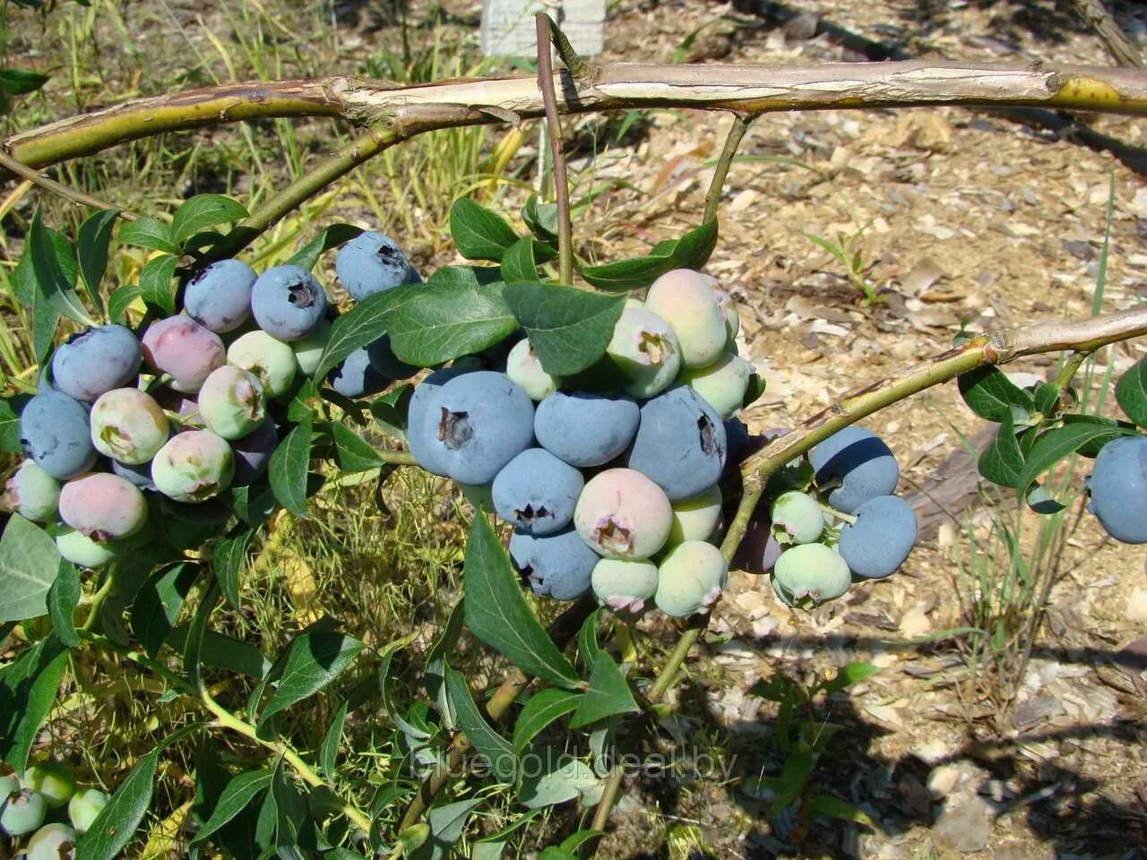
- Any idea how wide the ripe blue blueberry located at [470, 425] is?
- Approx. 17 millimetres
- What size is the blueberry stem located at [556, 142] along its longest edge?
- Approx. 39 millimetres
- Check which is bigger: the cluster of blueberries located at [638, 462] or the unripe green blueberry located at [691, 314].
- The cluster of blueberries
